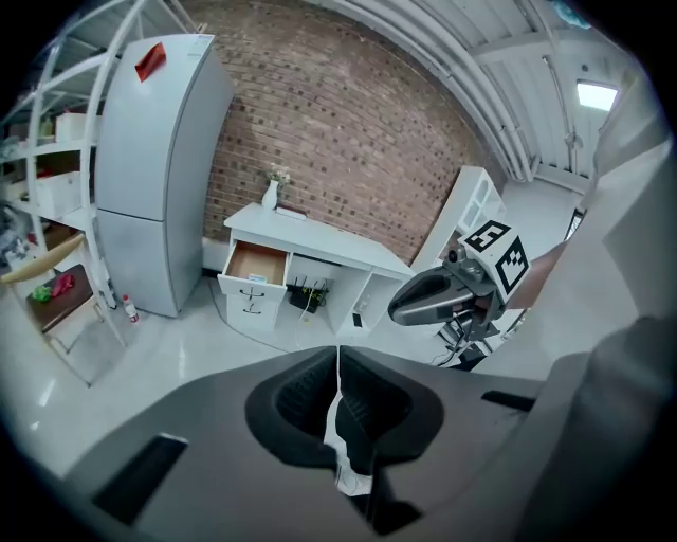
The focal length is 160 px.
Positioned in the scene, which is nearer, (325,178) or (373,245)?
(325,178)

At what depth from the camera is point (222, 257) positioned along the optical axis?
134.3 centimetres

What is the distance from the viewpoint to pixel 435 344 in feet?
6.24

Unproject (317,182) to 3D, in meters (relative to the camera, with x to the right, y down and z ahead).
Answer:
(-0.196, -0.758, 1.299)

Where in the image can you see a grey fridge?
(159, 169)

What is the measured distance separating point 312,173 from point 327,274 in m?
0.99

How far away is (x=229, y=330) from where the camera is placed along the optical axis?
1027 millimetres

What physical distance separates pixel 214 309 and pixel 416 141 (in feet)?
8.09

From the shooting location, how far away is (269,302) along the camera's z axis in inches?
41.15

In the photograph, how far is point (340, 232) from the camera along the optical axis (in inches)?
57.25

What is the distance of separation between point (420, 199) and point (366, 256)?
1.14m

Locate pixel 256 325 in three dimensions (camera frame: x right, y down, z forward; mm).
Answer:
(-653, 444, 1127)

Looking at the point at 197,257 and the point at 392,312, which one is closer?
the point at 392,312

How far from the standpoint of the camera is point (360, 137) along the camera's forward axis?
1173 mm

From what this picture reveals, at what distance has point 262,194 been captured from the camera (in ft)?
3.98

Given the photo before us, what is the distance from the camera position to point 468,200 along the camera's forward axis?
142.7cm

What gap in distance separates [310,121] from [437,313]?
5.066ft

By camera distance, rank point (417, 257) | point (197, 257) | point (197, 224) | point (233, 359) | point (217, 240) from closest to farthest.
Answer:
1. point (233, 359)
2. point (197, 224)
3. point (197, 257)
4. point (217, 240)
5. point (417, 257)
